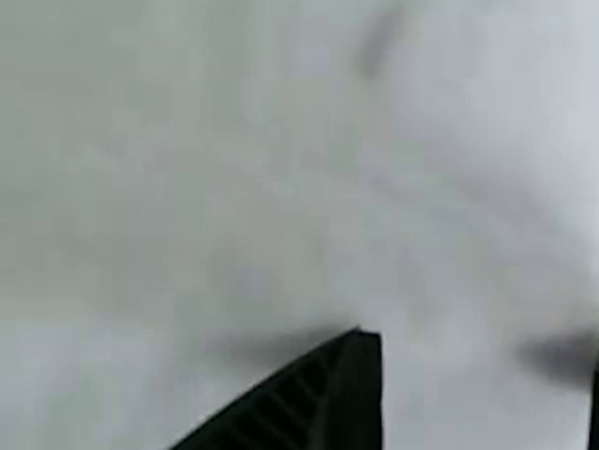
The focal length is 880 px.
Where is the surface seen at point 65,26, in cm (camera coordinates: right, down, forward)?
(-2.9, -2.5, 11.5)

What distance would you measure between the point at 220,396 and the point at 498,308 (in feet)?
0.133

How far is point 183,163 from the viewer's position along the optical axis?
117 millimetres

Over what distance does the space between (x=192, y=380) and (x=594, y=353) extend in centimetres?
5.5

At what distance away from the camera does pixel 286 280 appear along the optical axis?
12.0cm

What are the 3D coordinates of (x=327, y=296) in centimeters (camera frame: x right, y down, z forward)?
(0.4, 1.0, 11.9)

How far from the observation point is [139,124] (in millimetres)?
117

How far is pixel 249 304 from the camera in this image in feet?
0.397

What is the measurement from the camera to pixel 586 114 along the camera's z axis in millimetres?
108

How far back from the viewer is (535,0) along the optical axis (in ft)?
0.348

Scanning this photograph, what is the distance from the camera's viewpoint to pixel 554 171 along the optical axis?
0.364ft

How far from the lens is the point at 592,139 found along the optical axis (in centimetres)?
10.9

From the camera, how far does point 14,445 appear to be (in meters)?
0.131

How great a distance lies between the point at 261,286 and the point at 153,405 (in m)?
0.023

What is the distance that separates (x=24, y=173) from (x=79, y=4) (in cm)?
2.3

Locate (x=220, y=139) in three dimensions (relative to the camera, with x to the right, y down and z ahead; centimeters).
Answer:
(-1.0, -1.1, 11.6)

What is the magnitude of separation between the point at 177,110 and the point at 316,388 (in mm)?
40
